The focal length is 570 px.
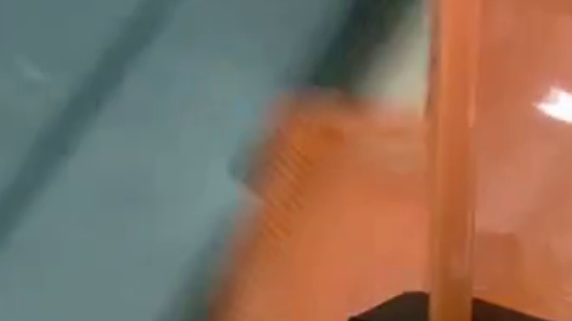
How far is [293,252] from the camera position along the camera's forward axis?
0.355m

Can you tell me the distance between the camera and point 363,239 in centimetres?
34.6

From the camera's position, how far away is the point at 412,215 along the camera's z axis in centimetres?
34.2

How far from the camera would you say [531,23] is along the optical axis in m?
0.167

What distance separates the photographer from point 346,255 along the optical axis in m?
0.347

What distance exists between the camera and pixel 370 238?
34.5 centimetres

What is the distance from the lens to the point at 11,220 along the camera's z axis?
3.161 feet

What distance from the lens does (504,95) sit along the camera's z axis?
0.163m

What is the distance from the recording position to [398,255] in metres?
0.336
